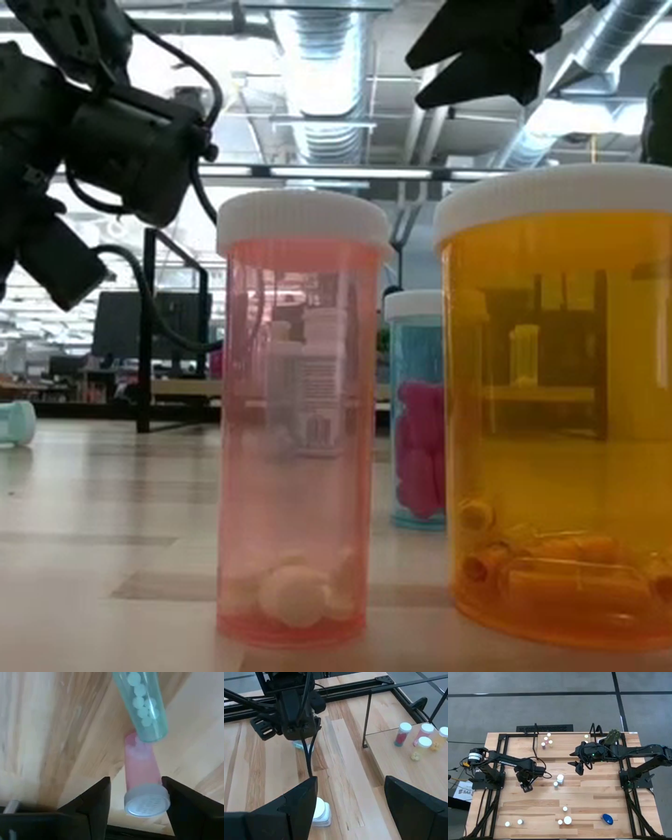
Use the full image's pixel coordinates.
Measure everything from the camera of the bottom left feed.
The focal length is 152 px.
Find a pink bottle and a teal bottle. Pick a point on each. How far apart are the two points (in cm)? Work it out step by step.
Pink bottle: pixel (141, 773), depth ≈ 9.3 cm
Teal bottle: pixel (140, 704), depth ≈ 8.8 cm
Offset in the image plane ≈ 4.0 cm
Depth offset = 9.3 - 8.8 = 0.5 cm
Distance = √(offset in the image plane² + depth offset²) = √(4.0² + 0.5²) = 4.0 cm
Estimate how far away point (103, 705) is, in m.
0.108
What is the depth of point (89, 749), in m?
0.134
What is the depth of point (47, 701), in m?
0.104
